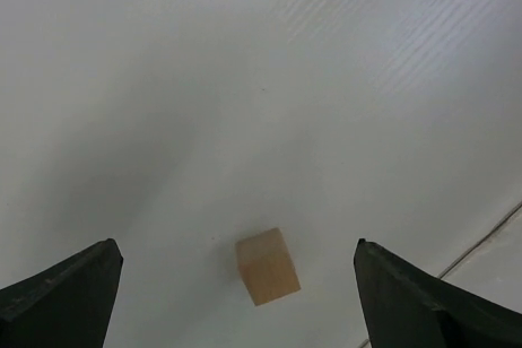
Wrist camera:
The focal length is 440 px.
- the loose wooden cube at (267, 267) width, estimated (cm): 3.0
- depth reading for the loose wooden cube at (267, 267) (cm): 25.3
